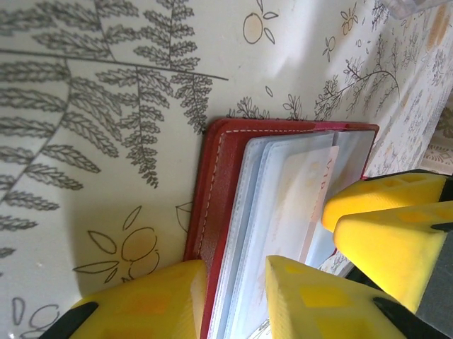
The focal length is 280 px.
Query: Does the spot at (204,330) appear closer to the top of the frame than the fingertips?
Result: No.
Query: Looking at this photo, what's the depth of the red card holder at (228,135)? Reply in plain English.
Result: Somewhere near 79 mm.
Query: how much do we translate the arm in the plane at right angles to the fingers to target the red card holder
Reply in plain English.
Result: Correction is 2 mm left and 46 mm up.
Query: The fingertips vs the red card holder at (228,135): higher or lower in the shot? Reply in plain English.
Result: The fingertips are lower in the shot.
